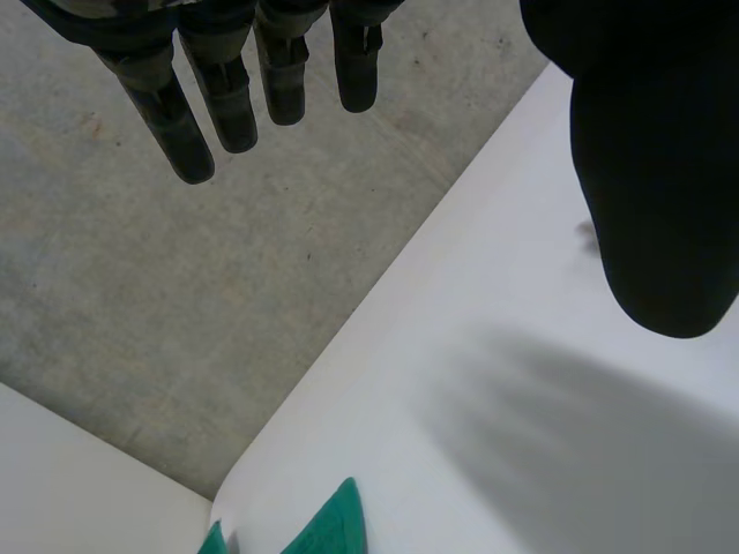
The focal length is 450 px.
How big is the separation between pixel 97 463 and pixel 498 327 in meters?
0.513

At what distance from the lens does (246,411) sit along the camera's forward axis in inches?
25.27

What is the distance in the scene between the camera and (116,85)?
1.809 feet

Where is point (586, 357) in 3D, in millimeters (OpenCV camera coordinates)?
(114, 41, 239)

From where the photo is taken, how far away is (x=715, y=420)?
169 millimetres

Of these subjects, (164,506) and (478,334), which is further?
(164,506)

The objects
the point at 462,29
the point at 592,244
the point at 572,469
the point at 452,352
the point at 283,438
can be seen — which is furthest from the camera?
the point at 462,29

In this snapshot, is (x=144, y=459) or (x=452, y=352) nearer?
(x=452, y=352)

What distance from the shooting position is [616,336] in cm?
23.2

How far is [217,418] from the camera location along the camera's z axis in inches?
24.95

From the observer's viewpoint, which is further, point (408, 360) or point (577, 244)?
point (408, 360)

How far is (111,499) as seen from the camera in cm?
50.8

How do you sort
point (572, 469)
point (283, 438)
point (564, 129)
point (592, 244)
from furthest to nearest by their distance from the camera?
point (283, 438), point (564, 129), point (592, 244), point (572, 469)

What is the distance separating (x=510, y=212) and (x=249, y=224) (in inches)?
13.64

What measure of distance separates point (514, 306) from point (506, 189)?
0.647ft

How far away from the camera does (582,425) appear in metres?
0.215

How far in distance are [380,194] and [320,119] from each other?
131 millimetres

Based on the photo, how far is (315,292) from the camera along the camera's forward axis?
2.111ft

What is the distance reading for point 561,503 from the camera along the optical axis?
0.197 meters

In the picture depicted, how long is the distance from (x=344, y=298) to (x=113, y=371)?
32.2 centimetres

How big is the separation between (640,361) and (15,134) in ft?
2.200

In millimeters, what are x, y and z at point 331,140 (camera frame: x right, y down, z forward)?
(-53, -193, 622)

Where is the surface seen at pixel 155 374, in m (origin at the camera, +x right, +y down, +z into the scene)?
(-0.289, 0.126, 0.607)
